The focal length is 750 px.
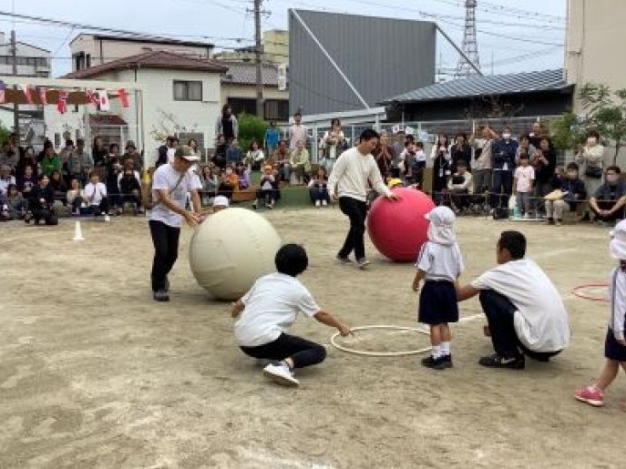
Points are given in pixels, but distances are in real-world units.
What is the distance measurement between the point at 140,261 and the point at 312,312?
6.67 metres

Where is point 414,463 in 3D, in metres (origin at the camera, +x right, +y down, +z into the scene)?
(0.60, 1.36, 4.46)

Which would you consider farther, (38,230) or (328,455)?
(38,230)

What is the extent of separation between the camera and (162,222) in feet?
29.3

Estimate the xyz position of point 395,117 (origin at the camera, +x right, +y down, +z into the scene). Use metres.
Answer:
(3.59, -5.05, 32.50)

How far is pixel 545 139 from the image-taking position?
59.2 ft

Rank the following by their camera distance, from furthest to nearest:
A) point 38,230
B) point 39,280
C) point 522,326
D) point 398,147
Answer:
point 398,147
point 38,230
point 39,280
point 522,326

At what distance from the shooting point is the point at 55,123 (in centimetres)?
4580

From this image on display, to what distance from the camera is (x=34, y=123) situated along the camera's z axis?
47.8 metres

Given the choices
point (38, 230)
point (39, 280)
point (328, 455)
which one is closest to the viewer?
point (328, 455)

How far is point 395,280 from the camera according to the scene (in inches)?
402

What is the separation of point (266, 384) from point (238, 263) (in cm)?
285

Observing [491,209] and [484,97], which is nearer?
[491,209]

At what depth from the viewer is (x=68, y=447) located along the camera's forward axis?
15.4 ft

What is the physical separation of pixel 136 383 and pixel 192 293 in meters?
3.65

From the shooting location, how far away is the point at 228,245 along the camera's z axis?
337 inches

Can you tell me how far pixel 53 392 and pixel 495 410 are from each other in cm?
330

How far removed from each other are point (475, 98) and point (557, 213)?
12528mm

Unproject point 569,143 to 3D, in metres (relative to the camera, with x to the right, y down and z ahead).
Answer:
(6.16, -2.18, 18.00)

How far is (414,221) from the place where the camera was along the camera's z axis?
1109 cm

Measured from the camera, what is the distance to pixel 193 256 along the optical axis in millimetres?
8843

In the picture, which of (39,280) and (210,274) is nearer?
(210,274)

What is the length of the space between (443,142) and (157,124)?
26.4 m
